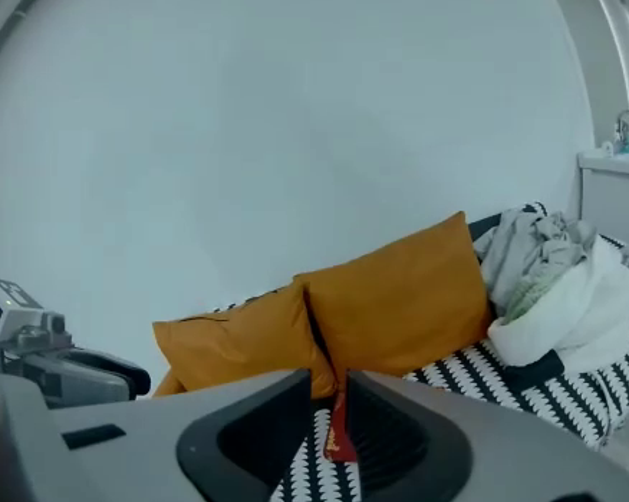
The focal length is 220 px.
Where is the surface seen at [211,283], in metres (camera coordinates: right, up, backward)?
(-0.346, -0.105, -0.692)

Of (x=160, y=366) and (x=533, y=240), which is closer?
(x=533, y=240)

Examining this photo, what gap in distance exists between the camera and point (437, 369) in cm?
50.0

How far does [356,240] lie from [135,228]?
742 millimetres

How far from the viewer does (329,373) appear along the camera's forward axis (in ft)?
1.85

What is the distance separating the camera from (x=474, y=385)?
401 millimetres

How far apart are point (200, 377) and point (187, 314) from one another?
267 millimetres

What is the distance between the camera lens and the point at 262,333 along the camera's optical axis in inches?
20.05

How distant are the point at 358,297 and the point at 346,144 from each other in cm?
43.0

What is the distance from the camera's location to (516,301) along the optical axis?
1.356 ft

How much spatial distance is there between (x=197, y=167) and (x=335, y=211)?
433mm

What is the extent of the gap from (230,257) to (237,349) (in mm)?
288

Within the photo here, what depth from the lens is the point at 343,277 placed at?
1.833 ft

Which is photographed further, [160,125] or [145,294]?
[145,294]

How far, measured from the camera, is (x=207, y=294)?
703 millimetres

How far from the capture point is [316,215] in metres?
0.64

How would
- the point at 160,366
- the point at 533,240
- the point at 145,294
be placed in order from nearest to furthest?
1. the point at 533,240
2. the point at 145,294
3. the point at 160,366

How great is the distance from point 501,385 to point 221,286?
2.829 feet

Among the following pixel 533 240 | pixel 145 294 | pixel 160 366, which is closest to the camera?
pixel 533 240

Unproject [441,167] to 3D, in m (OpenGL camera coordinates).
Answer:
(0.397, 0.274, -0.600)

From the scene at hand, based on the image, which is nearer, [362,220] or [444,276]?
[444,276]

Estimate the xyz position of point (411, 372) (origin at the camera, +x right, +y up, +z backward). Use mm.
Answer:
(277, -351, -531)

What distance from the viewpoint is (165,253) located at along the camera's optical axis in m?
0.66
